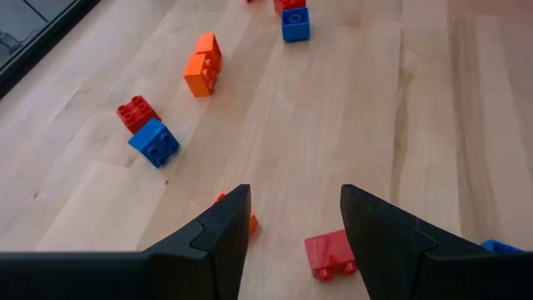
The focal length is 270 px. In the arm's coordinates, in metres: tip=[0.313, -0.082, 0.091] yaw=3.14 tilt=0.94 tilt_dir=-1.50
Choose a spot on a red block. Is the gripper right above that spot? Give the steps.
Red block: at (331, 255)
Where the gripper would land: (298, 257)
Error right in the picture ≈ 0.020 m
Error up in the picture ≈ -0.006 m
Picture right, in the arm's axes = (cos(yaw), sin(yaw)) = (cos(3.14), sin(3.14)) = (-1.000, 0.002)
Picture up, in the arm's axes = (-sin(yaw), cos(yaw)) = (-0.002, -1.000)
Move = error right · picture right + error up · picture up = 0.020 · (-1.000, 0.002) + (-0.006) · (-0.002, -1.000) = (-0.020, 0.006) m
Target = tip + move = (0.313, -0.082) + (-0.020, 0.006) = (0.293, -0.076) m
Length of the move = √((-0.020)² + 0.006²) = 0.021 m
Lined up (within 0.02 m)? 0.021 ≥ 0.02, so no
